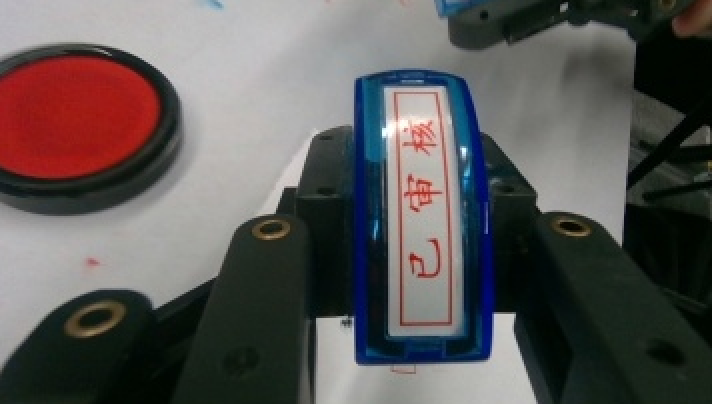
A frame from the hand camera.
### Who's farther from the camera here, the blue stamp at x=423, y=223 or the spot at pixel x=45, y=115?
The spot at pixel x=45, y=115.

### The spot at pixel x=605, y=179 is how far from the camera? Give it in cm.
21.1 cm.

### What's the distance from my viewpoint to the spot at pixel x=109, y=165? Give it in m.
0.147 m.

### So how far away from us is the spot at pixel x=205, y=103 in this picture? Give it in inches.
7.2 in.

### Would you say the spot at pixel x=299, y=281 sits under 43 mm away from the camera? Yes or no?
No.

